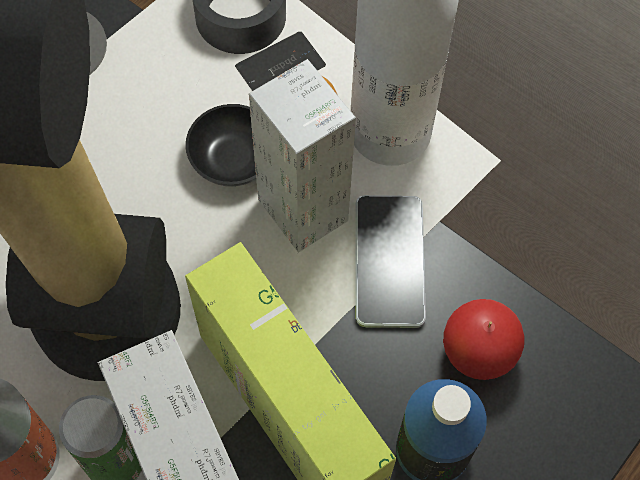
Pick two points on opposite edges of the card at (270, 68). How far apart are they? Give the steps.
Physical size ≈ 8.4 cm
Edges: (246, 81), (313, 48)
Apparent size = sqrt((313 - 246)^2 + (81 - 48)^2) = 75 px
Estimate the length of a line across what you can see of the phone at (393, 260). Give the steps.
Physical size ≈ 6.8 cm
Edges: (355, 262), (423, 260)
Apparent size = sqrt((423 - 355)^2 + (262 - 260)^2) = 68 px
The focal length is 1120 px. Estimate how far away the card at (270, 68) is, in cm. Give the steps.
Depth = focal length * physical size / apparent size = 1120 * 8.4 / 75 = 125.4 cm
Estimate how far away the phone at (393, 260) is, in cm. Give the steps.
Depth = focal length * physical size / apparent size = 1120 * 6.8 / 68 = 112.0 cm
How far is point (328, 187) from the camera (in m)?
1.045
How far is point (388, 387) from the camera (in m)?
1.076
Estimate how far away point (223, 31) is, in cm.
119.6
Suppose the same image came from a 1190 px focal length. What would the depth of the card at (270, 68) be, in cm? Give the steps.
Depth = focal length * physical size / apparent size = 1190 * 8.4 / 75 = 133.3 cm
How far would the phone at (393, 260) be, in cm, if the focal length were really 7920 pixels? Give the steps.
Depth = focal length * physical size / apparent size = 7920 * 6.8 / 68 = 792.0 cm
